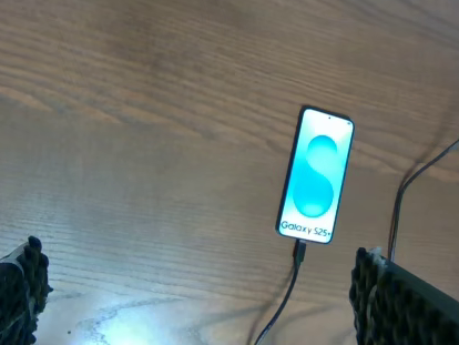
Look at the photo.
1. Robot self-check: advance 42 cm in gripper direction; still short of the phone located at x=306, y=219?
no
2. lateral delta fingertips to the phone
12.6 cm to the right
